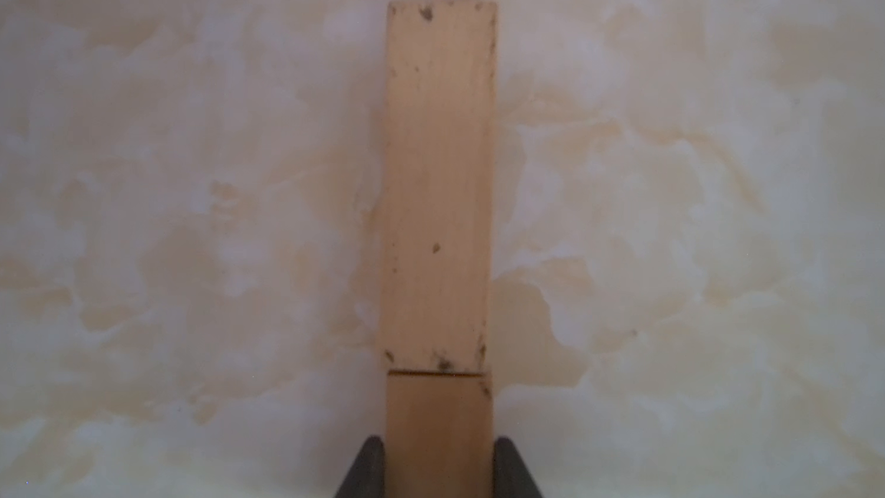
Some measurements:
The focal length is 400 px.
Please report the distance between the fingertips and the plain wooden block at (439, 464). 17 mm.
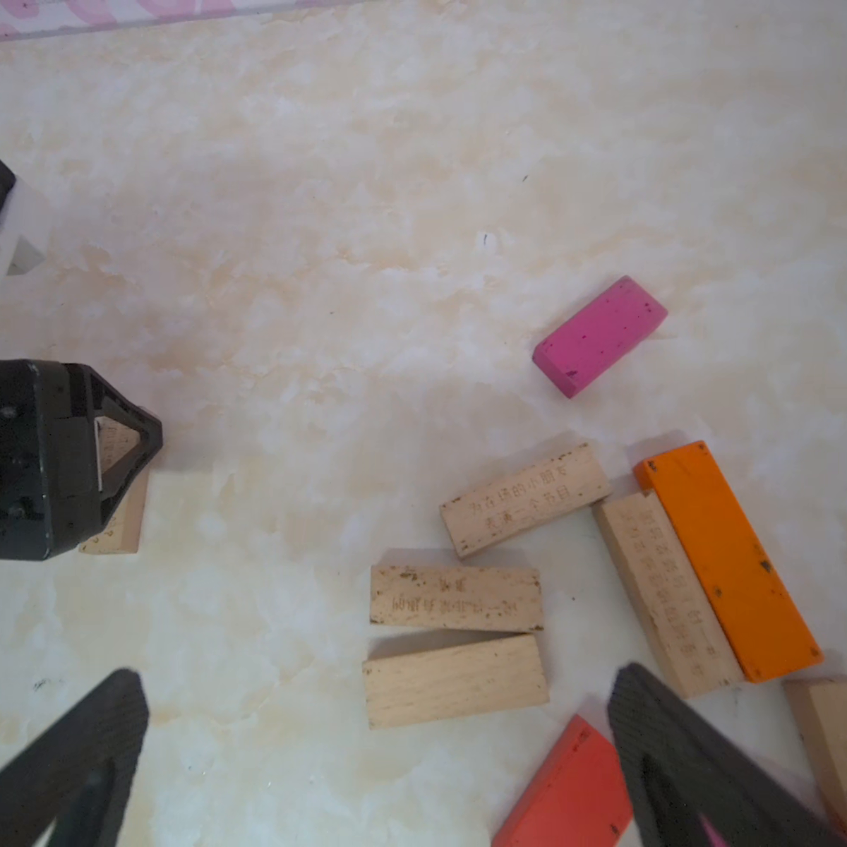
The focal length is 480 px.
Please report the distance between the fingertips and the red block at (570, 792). 142 mm.
